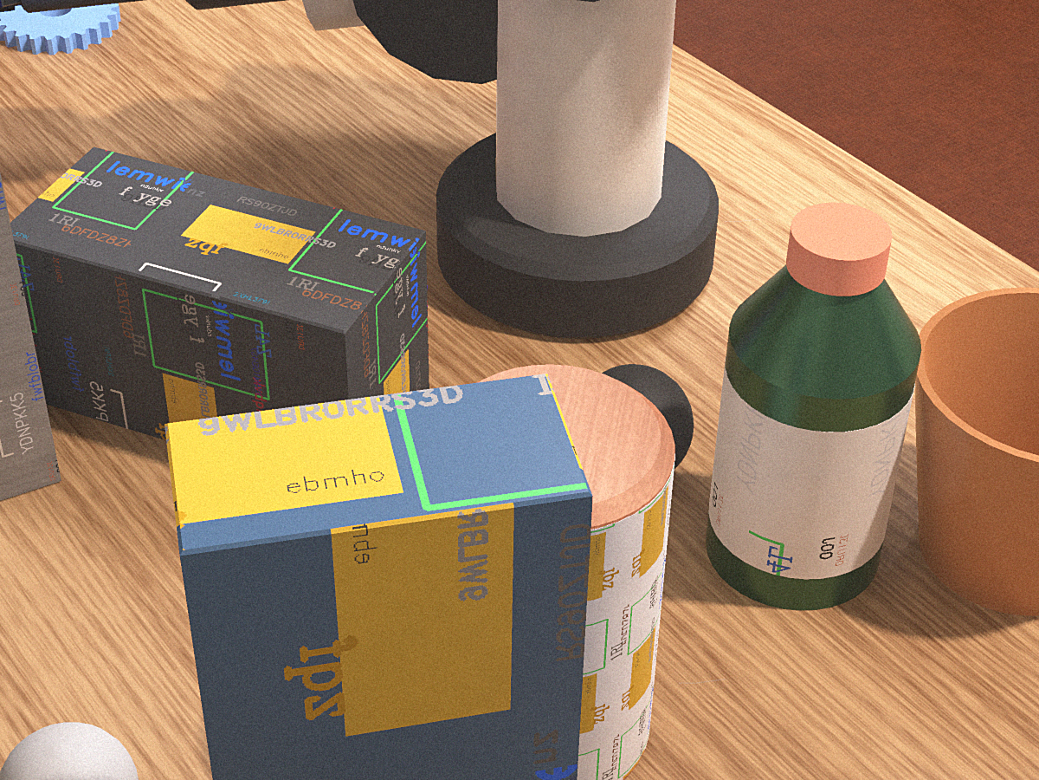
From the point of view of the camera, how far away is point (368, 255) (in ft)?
2.07

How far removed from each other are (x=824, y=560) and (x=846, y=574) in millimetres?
13

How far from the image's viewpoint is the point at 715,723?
0.57 meters

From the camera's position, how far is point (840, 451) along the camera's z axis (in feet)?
1.84

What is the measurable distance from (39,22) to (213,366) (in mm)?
331

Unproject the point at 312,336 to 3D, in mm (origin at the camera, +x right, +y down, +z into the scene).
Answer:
(-68, -18, 604)

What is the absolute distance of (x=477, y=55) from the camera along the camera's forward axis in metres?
0.70

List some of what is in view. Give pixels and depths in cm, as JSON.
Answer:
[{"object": "bottle", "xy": [813, 417], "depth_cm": 55.3}]

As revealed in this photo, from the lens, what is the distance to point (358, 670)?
417 millimetres

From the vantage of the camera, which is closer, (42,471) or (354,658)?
(354,658)

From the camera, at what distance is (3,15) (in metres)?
0.89

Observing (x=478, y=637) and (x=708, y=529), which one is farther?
(x=708, y=529)

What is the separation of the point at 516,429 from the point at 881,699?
0.721 feet

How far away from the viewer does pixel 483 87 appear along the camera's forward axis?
0.86 m

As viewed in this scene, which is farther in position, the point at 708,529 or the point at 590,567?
the point at 708,529

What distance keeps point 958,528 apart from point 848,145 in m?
1.82

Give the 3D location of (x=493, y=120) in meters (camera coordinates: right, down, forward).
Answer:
(-0.012, -0.124, 0.839)

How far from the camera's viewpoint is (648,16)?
2.159 feet
